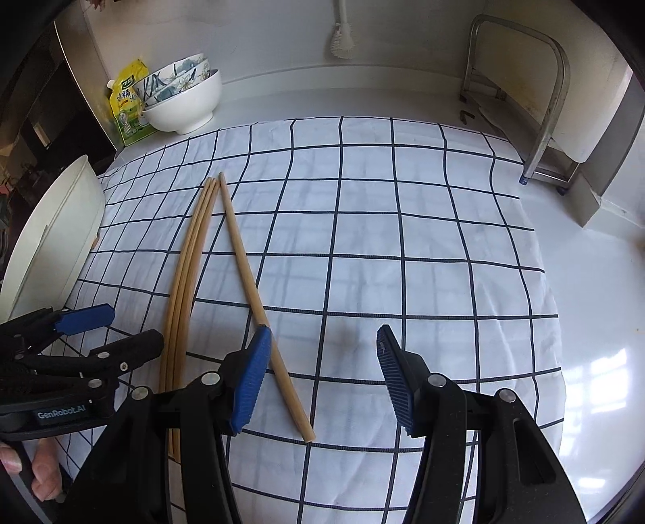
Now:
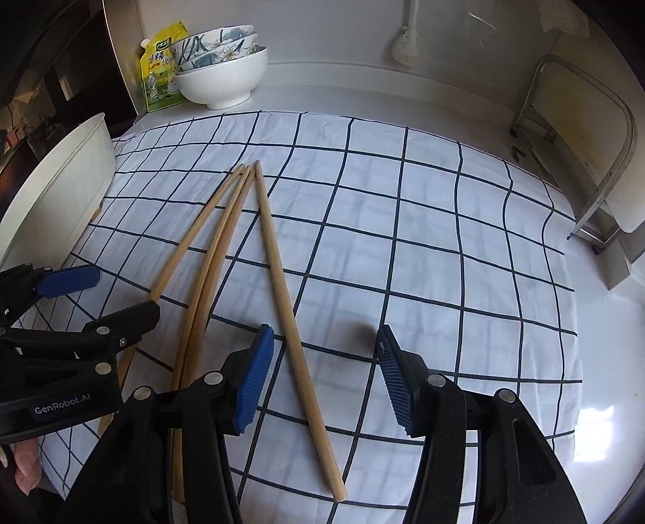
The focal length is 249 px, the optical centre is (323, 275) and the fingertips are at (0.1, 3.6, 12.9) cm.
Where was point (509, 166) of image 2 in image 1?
[444, 128]
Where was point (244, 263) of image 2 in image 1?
[217, 254]
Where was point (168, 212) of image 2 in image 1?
[154, 228]
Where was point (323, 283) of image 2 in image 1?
[278, 257]
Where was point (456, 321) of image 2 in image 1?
[398, 271]
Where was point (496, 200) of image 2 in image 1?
[435, 161]
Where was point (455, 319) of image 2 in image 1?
[397, 269]
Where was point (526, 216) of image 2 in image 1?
[471, 170]
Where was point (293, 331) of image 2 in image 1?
[257, 301]
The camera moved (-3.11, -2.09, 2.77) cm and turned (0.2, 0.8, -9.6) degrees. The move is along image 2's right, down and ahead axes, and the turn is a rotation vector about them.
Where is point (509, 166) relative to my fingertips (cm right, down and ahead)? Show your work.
Same point in image 1: (444, 128)
Lens distortion: too large to triangulate
Depth ≈ 15.7 cm
Right of the camera ≈ 16.3 cm
Down from the camera ≈ -9.6 cm
Offset = (right, down, depth) - fingertips = (16.3, -9.6, 15.7) - (0.1, 3.6, 12.9) = (16.2, -13.2, 2.8) cm
Between the fingers? no
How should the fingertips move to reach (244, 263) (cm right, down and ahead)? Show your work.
Same point in image 1: (217, 254)
Lens distortion: too large to triangulate
Depth ≈ 14.9 cm
Right of the camera ≈ -4.9 cm
Down from the camera ≈ -0.8 cm
Offset = (right, down, depth) - fingertips = (-4.9, -0.8, 14.9) - (0.1, 3.6, 12.9) = (-5.0, -4.4, 2.0) cm
Between the fingers? no
